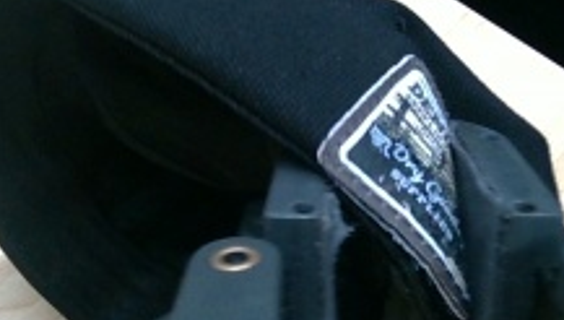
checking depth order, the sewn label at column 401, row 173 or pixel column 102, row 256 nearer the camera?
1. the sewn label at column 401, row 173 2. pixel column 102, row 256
1.
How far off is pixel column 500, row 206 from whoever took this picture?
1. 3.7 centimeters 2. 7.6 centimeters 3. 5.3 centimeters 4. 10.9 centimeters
2.
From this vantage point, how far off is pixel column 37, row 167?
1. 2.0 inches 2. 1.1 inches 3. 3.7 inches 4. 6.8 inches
4.
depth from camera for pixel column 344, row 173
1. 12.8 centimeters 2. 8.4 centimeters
2.
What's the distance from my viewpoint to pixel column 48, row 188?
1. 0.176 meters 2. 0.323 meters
1.
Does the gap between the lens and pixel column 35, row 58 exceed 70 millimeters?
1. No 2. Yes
2.
